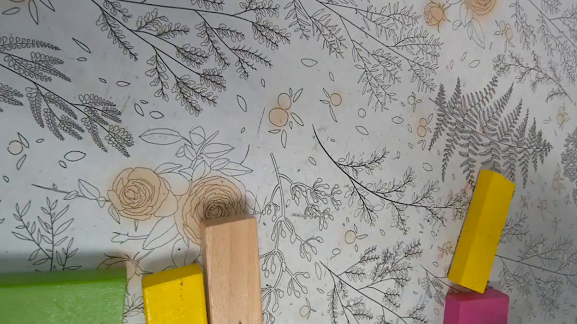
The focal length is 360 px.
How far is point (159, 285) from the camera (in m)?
0.19
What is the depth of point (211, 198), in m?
0.21
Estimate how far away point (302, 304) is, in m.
0.24
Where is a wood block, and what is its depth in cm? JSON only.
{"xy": [228, 235], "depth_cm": 20.0}
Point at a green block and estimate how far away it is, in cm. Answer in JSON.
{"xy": [29, 310], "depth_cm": 16.2}
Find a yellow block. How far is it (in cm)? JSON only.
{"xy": [495, 188], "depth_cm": 29.3}
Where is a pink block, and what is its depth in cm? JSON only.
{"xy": [473, 313], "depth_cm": 29.2}
